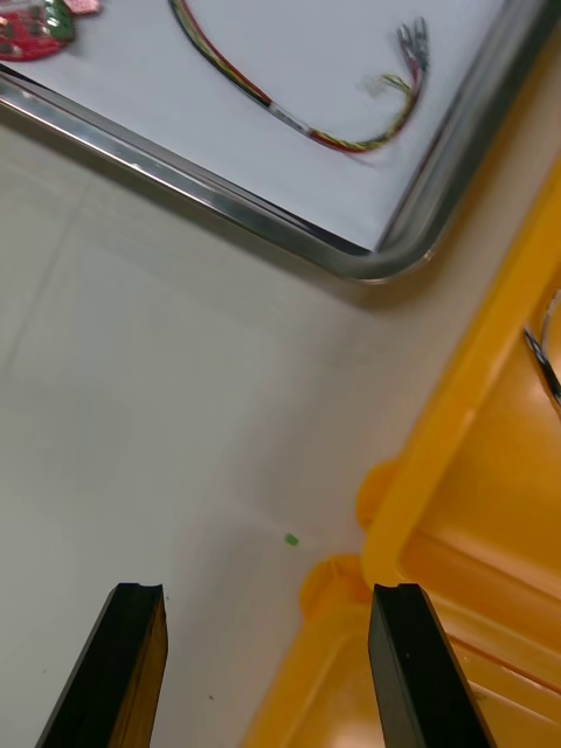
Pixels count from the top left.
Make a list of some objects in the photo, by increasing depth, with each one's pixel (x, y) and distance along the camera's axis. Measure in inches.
- metal tray: [511, 46], 9.5 in
- multicolored wire harness: [413, 40], 9.6 in
- multicolored wire harness: [538, 346], 9.8 in
- yellow plastic bin: [469, 512], 10.3 in
- small green scrap: [290, 539], 10.4 in
- yellow plastic bin: [323, 694], 10.7 in

